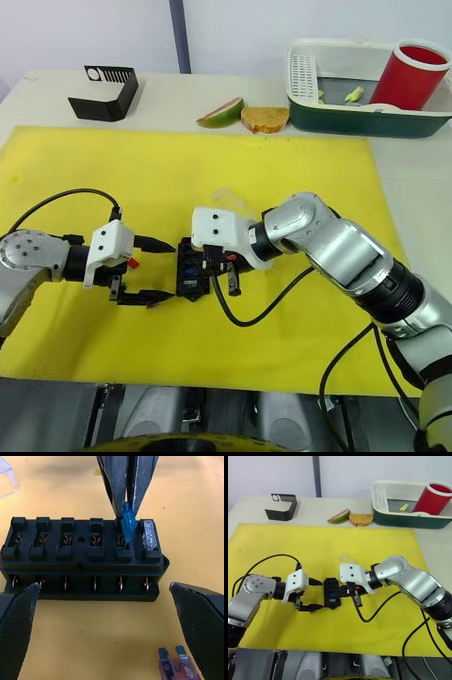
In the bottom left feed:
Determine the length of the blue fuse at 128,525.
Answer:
20 millimetres
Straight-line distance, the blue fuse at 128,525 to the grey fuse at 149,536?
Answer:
16 millimetres
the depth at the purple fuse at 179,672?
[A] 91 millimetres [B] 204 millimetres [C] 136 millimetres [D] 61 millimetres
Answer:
A
